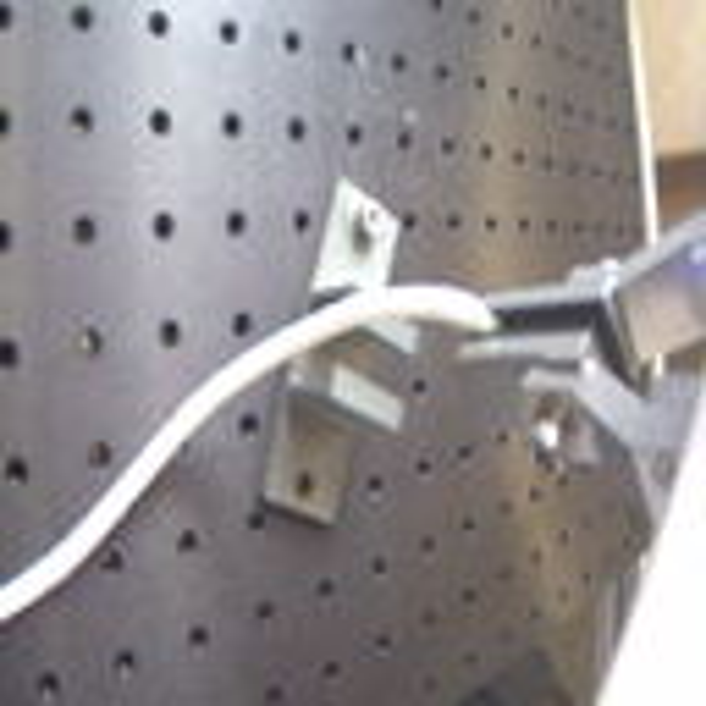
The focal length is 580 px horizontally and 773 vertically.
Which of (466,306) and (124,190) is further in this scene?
(124,190)

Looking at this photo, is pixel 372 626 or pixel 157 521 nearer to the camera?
pixel 157 521

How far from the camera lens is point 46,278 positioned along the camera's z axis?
0.484ft

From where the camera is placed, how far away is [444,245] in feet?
0.780

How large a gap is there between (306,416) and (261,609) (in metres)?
0.056

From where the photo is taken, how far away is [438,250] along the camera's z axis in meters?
0.236

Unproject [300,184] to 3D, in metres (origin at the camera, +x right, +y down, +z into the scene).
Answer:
(-0.020, -0.045, 0.197)

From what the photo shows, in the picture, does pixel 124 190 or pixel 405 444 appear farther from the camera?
pixel 405 444

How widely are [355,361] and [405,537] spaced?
2.77 inches

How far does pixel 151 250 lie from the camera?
16.6 cm

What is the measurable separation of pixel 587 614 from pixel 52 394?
37.32 inches

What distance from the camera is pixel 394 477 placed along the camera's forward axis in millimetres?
223

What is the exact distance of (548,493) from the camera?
0.937ft

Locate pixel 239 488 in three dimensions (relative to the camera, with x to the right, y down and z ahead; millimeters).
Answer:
(-39, 32, 185)

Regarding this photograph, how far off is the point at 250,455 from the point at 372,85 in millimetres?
114

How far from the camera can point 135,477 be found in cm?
15.4

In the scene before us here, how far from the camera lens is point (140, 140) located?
0.163 m

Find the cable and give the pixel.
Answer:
[190, 416]
